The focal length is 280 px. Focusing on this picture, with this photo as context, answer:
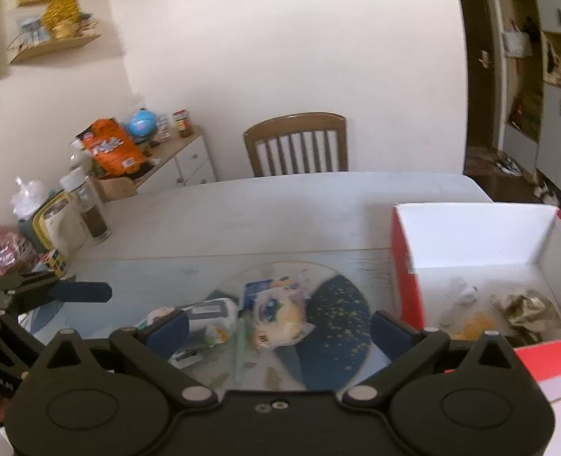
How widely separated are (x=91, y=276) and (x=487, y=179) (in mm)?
2735

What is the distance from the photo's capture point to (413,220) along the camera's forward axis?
12.84 inches

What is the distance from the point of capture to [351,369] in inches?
10.78

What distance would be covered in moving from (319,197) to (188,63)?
1029 mm

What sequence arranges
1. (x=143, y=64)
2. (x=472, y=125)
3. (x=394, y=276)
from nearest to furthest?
(x=394, y=276) < (x=143, y=64) < (x=472, y=125)

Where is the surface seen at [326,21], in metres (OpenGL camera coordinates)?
(0.189, 0.866, -0.928)

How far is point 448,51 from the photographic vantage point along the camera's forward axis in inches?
34.64

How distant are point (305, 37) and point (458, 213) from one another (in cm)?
104.8

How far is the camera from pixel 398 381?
5.7 cm

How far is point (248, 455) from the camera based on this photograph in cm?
3.6

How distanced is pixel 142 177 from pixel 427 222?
880 mm

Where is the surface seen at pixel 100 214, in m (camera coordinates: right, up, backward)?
(-0.467, 0.042, -0.621)

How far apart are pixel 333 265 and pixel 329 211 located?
152 millimetres

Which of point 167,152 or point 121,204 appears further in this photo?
point 167,152

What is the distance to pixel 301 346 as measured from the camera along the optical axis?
0.311 m

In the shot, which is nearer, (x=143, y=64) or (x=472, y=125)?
(x=143, y=64)

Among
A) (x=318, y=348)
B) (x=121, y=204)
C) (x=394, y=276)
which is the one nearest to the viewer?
(x=318, y=348)

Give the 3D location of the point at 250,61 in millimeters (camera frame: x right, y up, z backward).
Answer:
(-132, 740, -1084)

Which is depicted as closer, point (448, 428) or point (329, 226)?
point (448, 428)

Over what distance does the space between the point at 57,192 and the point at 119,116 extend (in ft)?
2.264

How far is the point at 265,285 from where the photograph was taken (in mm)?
387

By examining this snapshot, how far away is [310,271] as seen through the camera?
0.416 metres

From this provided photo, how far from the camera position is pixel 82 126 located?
914 millimetres
